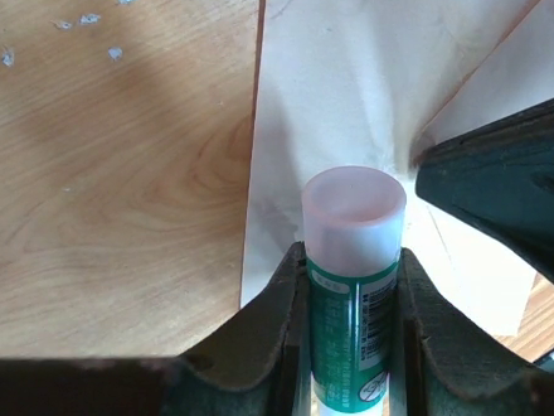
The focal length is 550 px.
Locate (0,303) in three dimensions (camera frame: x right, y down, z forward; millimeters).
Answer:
(-60, 21, 131)

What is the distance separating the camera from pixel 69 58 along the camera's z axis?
10.9 centimetres

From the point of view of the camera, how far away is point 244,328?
0.298ft

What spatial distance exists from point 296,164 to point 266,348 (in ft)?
0.209

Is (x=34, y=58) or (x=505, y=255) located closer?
(x=34, y=58)

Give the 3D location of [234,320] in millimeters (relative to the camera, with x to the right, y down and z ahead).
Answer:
(-7, 19, 95)

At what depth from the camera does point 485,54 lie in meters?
0.139

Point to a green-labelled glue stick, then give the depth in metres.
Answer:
[353,248], 0.099 metres

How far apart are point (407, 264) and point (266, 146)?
0.044m

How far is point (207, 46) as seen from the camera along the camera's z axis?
116 mm

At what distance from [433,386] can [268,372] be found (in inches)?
0.86

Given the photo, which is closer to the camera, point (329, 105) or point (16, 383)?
point (16, 383)

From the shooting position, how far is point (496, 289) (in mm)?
196

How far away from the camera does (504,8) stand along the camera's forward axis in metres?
0.133

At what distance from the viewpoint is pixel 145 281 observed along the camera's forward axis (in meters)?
0.141

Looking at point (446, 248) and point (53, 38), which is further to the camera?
point (446, 248)

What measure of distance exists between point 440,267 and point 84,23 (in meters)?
0.127

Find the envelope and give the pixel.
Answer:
(372, 48)

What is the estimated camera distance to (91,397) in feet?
0.113
